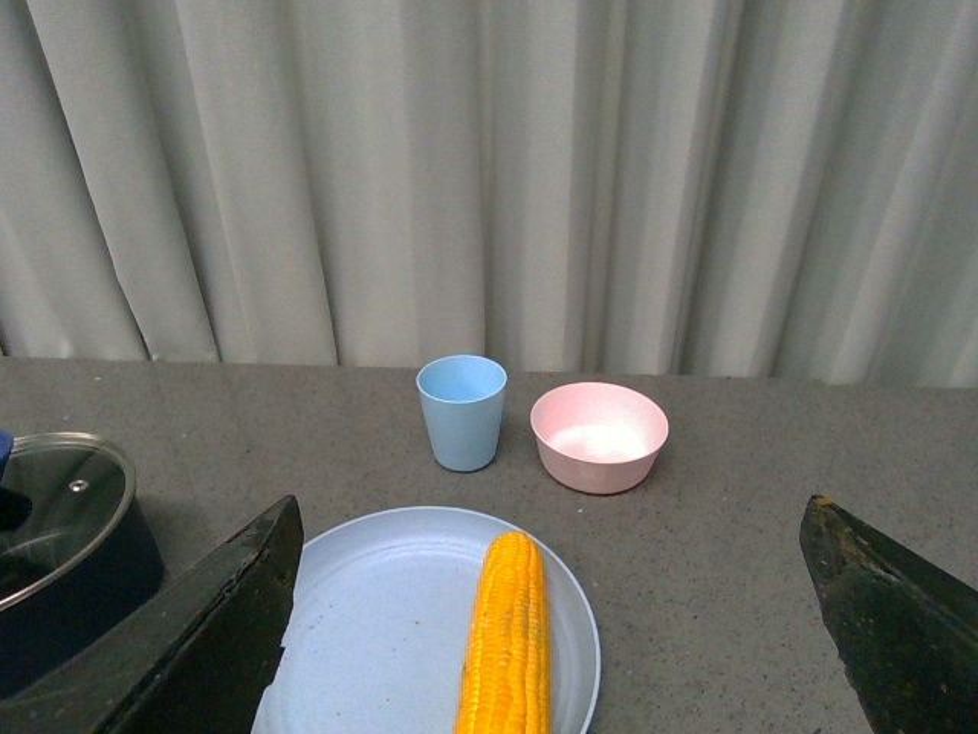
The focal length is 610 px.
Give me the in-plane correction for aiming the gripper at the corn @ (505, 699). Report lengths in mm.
left 1, down 230
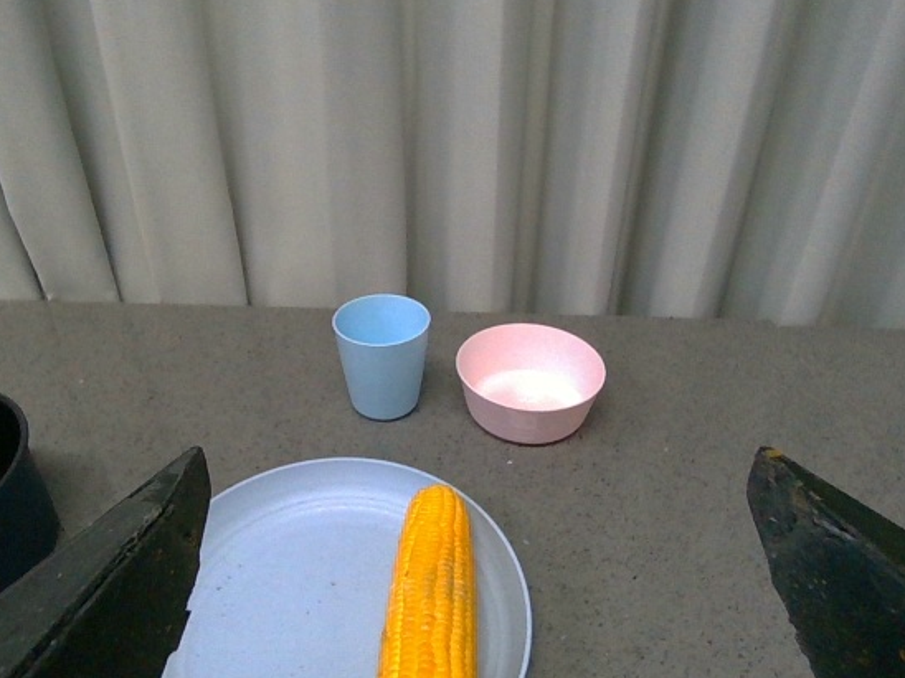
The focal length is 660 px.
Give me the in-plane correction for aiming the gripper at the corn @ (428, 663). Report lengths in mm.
left 1, down 229
